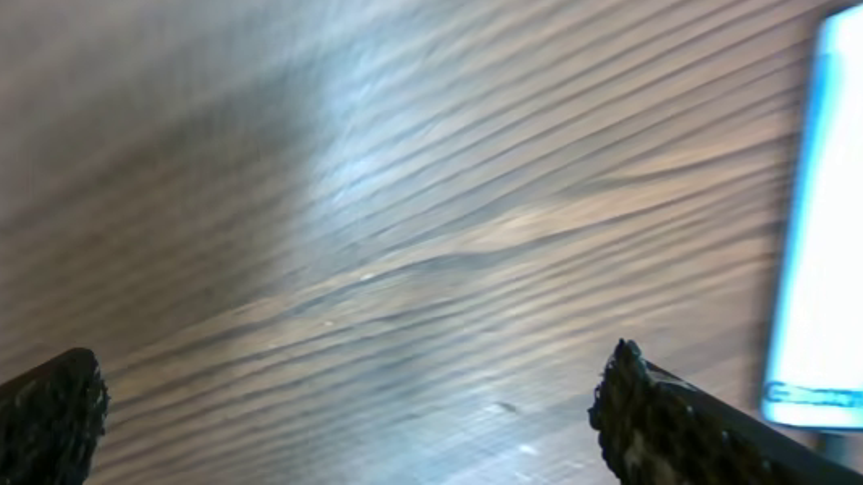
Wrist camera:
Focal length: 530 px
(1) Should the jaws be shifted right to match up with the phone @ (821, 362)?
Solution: Yes
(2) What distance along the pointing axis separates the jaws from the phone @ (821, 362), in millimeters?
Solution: Approx. 77 millimeters
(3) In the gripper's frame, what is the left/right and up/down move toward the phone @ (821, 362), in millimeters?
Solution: 173 millimeters right, 70 millimeters down
